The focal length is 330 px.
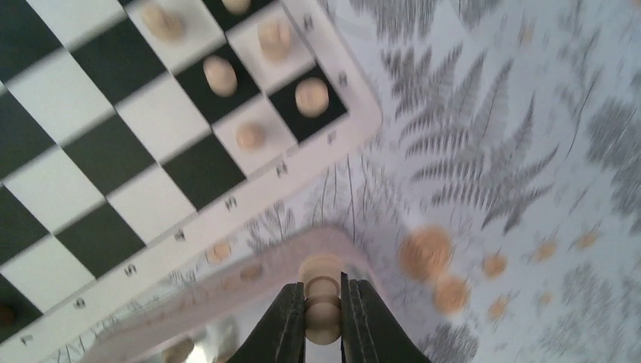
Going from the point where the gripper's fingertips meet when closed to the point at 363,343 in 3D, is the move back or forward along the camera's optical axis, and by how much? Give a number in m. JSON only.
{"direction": "back", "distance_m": 0.033}

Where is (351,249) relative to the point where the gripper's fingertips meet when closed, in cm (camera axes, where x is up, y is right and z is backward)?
(-0.9, 1.8, -12.2)

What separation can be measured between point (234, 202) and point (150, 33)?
104 millimetres

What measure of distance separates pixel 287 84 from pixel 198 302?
13.8cm

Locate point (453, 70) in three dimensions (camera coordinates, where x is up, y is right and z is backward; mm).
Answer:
(73, 84, -207)

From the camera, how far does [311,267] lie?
0.11m

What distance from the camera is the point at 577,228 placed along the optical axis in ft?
0.80

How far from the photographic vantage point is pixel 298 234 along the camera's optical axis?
0.694 ft

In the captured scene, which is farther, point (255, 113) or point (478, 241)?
point (478, 241)

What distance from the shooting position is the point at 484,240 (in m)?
0.23

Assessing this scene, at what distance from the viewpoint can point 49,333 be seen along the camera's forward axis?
19.8 cm

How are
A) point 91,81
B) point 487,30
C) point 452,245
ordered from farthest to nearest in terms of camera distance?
point 452,245 > point 487,30 > point 91,81

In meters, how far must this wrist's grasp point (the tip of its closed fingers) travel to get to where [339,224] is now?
0.12

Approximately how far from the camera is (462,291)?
0.24m

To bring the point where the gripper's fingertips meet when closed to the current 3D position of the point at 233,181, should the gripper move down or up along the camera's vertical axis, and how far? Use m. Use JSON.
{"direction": "up", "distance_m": 0.036}

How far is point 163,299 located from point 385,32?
21.7 centimetres

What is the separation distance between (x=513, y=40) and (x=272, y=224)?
196mm

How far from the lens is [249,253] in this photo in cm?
20.9

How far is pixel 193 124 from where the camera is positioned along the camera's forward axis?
0.617ft

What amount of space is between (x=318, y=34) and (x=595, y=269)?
10.87 inches

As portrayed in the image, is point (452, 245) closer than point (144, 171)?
No

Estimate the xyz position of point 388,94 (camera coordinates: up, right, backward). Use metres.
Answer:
(0.056, 0.041, -0.203)

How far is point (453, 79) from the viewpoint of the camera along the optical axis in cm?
20.8

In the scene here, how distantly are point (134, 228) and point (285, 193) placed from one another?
0.303 feet

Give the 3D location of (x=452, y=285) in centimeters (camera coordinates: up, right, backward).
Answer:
(-7.4, 9.6, -23.7)

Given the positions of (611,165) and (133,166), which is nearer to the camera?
(133,166)

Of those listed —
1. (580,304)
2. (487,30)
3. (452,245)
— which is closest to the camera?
(487,30)
